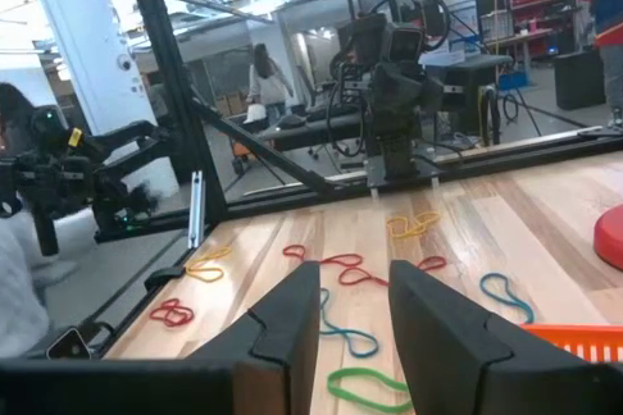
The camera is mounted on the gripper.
1. relative position of the orange bin at (603, 343) wrt fingertips in gripper coords
The orange bin at (603, 343) is 165 millimetres to the right, 113 millimetres down and 113 millimetres forward.
